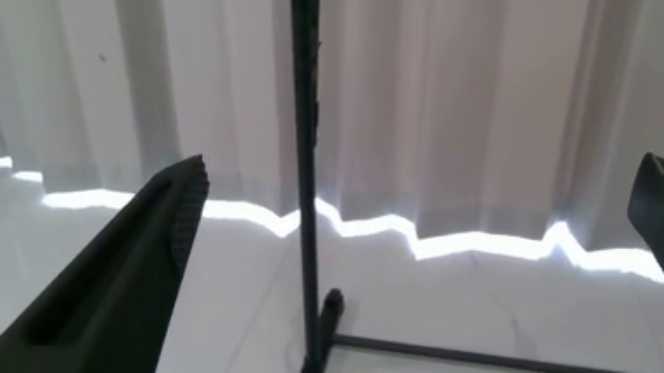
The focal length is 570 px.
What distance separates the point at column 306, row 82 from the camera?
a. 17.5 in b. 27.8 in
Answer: b. 27.8 in
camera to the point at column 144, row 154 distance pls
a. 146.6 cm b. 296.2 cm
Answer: a. 146.6 cm
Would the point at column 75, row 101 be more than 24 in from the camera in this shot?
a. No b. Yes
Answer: b. Yes
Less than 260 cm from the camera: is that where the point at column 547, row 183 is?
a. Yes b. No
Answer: a. Yes
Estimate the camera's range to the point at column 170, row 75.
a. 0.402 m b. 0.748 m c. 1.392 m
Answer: c. 1.392 m
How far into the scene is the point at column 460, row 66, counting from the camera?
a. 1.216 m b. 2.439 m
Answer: a. 1.216 m
